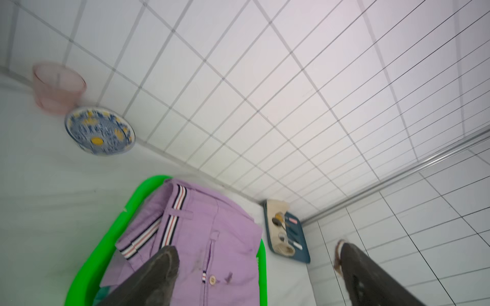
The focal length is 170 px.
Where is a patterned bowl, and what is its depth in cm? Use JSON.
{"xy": [99, 130], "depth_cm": 43.4}
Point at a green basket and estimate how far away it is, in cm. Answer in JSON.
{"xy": [84, 288], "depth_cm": 22.2}
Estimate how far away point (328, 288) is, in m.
0.07
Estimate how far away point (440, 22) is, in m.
0.40
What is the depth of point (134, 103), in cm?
44.2
